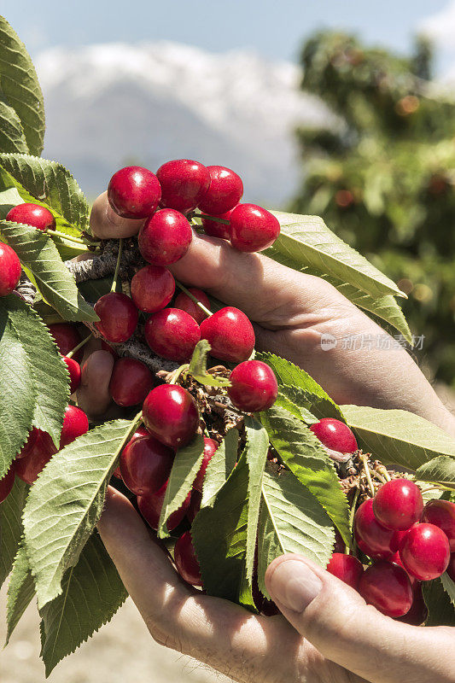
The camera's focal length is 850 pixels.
The image puts the red cherry located at 171,415 at a depth of 309 millimetres.
To fit around the red cherry located at 171,415, the fingers should spread 23 millimetres.
In the real scene, the green leaf located at 69,504 and the red cherry located at 171,415 are separated by 50 millimetres, point to point.
The depth of the green leaf located at 69,504 is 313 millimetres.
